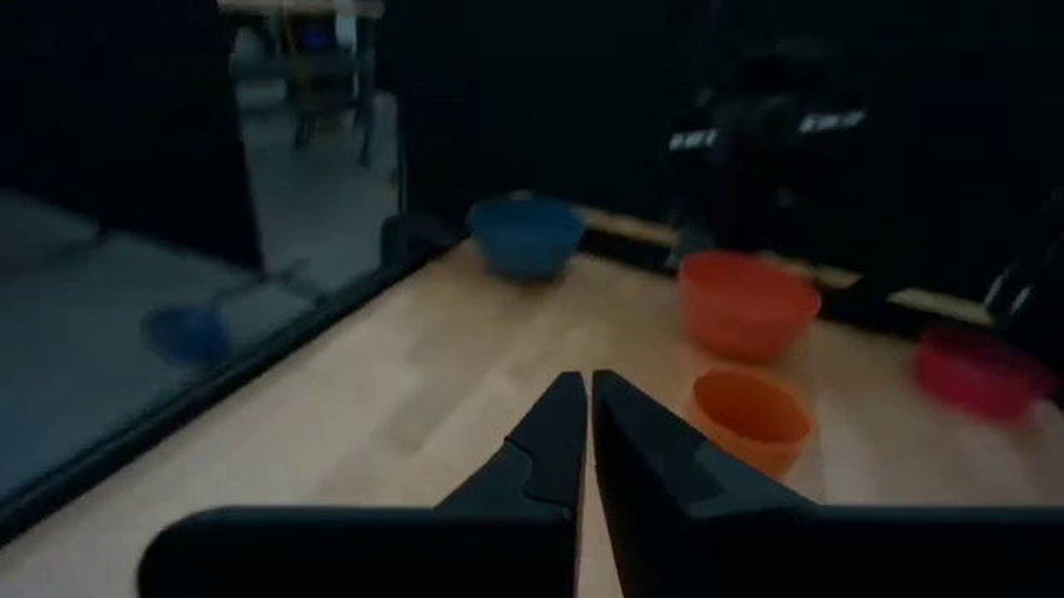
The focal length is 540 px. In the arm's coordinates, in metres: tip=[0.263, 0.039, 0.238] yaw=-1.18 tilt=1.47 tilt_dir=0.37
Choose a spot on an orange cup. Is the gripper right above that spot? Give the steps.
Orange cup: pixel (748, 412)
Spot straight below the gripper: below the picture
Error right in the picture ≈ 0.168 m
Error up in the picture ≈ 0.219 m
Picture right, in the arm's axes = (cos(yaw), sin(yaw)) = (cos(-1.18), sin(-1.18)) = (0.381, -0.925)
Picture up, in the arm's axes = (-sin(yaw), cos(yaw)) = (0.925, 0.381)
Move = error right · picture right + error up · picture up = 0.168 · (0.381, -0.925) + 0.219 · (0.925, 0.381) = (0.267, -0.072) m
Target = tip + move = (0.263, 0.039) + (0.267, -0.072) = (0.530, -0.033) m
Length of the move = √(0.267² + (-0.072)²) = 0.277 m
Lined up (within 0.02 m)? 0.277 ≥ 0.02, so no
